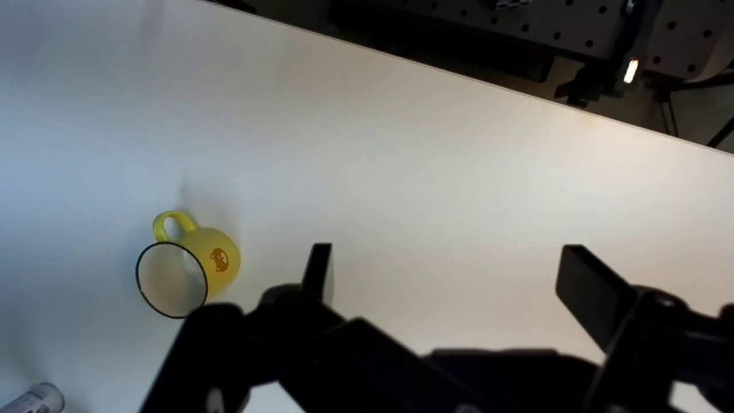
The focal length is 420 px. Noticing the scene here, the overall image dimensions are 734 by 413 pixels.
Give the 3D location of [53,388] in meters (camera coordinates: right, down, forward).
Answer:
(-0.524, 0.298, 0.699)

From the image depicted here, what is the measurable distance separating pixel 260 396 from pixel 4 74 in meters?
0.579

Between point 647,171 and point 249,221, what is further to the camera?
point 249,221

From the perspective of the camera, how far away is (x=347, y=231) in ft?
1.734

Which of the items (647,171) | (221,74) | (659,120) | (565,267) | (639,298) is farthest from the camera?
(659,120)

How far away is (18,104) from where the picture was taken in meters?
0.594

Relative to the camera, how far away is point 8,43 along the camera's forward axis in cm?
57.6

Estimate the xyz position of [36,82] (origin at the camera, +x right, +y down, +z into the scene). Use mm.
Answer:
(-458, -174, 580)

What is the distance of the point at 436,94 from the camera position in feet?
1.547

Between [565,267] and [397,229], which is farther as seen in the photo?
[397,229]

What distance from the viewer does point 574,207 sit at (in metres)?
0.465

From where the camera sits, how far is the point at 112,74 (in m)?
0.553

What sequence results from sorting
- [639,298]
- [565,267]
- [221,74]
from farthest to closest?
[221,74]
[565,267]
[639,298]

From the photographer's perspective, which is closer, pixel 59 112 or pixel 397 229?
pixel 397 229

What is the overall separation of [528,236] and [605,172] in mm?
104

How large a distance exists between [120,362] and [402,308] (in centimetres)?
46.0

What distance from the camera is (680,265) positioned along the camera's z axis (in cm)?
45.4

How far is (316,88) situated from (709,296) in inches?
19.40

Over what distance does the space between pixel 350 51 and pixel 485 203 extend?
0.234 metres

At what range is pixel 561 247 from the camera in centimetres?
47.7

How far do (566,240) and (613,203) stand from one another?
2.45 inches

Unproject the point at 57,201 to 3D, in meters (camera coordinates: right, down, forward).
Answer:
(-0.456, -0.011, 0.616)

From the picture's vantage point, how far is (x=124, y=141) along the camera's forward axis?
57.0 centimetres
